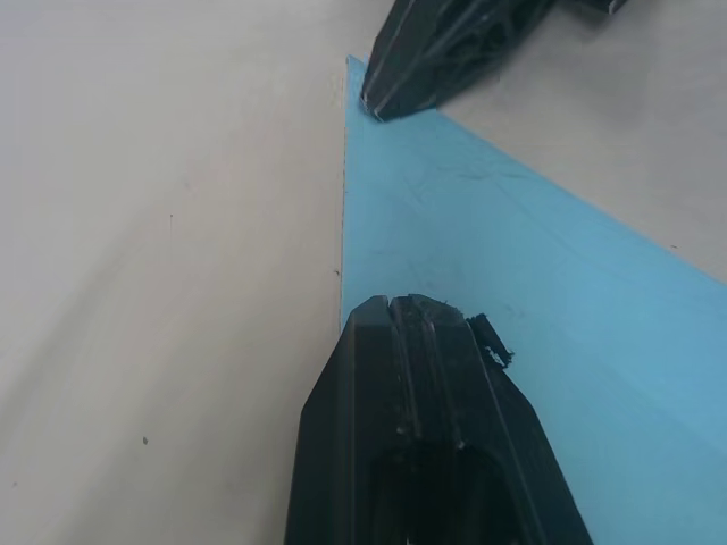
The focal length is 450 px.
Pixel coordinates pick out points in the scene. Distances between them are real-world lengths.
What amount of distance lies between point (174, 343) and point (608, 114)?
4.97 inches

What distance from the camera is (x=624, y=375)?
0.293ft

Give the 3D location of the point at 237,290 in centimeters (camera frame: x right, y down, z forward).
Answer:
(-2.9, 0.4, 10.4)

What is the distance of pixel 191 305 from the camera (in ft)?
0.340

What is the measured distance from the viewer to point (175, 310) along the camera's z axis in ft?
0.340

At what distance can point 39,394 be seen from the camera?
0.097 m

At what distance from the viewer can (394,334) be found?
7.0 cm

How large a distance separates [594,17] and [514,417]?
0.135m

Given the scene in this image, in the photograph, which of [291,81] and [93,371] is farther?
[291,81]

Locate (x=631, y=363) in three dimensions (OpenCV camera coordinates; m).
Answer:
(0.054, 0.019, 0.090)

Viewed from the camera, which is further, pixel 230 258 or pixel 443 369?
pixel 230 258

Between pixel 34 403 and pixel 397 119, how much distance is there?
11.1 cm

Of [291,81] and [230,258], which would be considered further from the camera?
[291,81]

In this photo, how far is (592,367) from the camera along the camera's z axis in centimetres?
9.0

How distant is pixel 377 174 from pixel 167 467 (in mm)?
81

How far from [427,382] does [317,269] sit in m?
0.049

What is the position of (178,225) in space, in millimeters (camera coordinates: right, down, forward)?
(-47, -12, 114)

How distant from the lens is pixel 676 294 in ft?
0.314

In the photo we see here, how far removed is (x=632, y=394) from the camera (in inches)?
3.45

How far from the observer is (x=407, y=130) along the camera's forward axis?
120mm

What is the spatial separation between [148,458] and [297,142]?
0.084m

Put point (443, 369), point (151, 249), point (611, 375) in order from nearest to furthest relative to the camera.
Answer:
point (443, 369) < point (611, 375) < point (151, 249)

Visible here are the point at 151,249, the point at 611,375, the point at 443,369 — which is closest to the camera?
the point at 443,369
